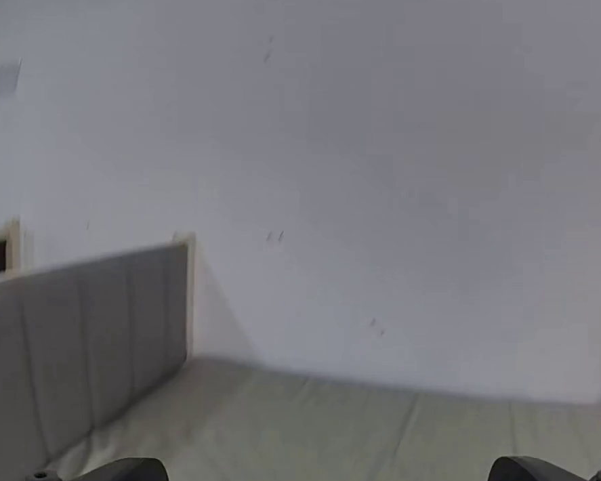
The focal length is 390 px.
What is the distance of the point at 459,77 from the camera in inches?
38.54

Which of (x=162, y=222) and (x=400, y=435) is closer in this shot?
(x=400, y=435)

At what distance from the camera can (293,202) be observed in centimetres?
112.5

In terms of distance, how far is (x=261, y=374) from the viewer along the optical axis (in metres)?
1.031

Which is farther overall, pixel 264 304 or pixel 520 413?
pixel 264 304

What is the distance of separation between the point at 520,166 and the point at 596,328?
0.571 metres

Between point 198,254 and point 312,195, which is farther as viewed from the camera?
point 198,254

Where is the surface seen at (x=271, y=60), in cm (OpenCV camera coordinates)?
(-9.4, -54.9, 109.7)

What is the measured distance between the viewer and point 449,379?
3.491 ft

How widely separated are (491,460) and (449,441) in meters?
0.110

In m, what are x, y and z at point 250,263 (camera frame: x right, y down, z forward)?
(-0.154, 0.068, 1.172)

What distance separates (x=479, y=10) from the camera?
93.7 centimetres

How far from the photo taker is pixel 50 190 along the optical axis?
4.400 feet

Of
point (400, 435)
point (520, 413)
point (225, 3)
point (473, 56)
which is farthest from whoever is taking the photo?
point (225, 3)

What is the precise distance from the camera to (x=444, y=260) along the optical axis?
1.041 metres

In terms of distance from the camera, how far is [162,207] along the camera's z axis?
48.24 inches

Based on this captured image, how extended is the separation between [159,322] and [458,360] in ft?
2.871

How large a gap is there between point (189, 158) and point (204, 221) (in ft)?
0.691

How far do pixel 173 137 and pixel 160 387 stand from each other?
0.767 m

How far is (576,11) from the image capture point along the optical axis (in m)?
0.857

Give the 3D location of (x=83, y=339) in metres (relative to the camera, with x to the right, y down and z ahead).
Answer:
(-0.443, 0.187, 0.685)

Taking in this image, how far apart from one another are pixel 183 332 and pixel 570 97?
4.441ft

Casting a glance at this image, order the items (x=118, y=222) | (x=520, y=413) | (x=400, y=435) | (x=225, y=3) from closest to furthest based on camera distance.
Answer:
1. (x=400, y=435)
2. (x=520, y=413)
3. (x=225, y=3)
4. (x=118, y=222)
